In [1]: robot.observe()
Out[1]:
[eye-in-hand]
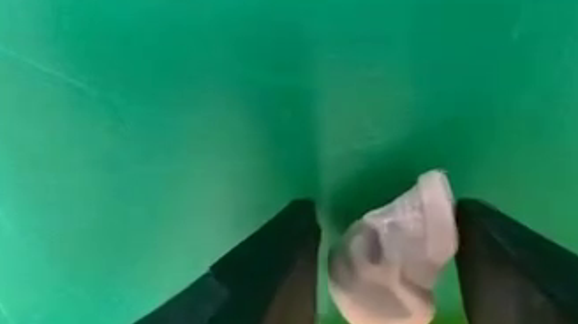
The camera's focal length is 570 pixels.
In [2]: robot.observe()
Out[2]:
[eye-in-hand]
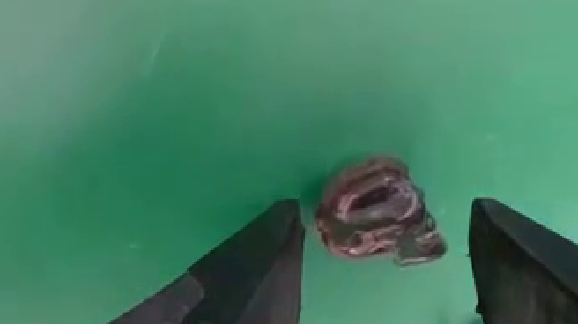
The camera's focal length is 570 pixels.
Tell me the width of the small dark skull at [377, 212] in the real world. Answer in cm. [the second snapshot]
2.0 cm.
